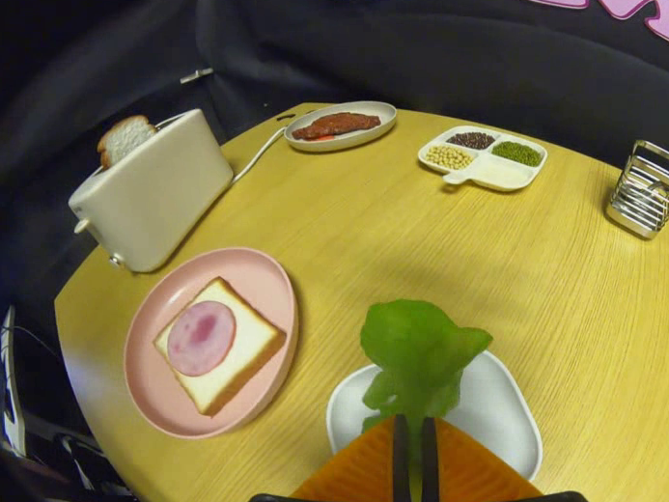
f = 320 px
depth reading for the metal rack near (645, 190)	22 centimeters
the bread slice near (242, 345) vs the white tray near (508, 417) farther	the bread slice
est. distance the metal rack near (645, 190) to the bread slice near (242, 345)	45 centimeters
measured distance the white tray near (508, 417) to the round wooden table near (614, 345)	12 centimeters
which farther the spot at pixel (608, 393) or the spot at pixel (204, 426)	the spot at pixel (204, 426)
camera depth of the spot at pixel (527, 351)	20 centimeters
